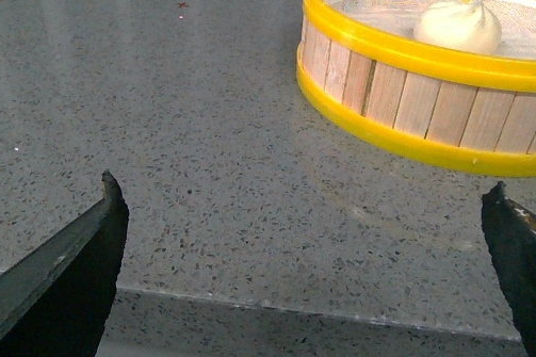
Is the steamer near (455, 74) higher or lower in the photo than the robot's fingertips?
higher

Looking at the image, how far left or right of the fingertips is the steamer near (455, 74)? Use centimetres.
8.5 centimetres to the right

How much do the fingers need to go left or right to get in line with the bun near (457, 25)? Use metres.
0.121 metres to the right

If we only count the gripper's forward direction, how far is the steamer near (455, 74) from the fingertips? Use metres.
0.111 metres

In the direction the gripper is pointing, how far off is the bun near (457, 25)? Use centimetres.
19.7 centimetres

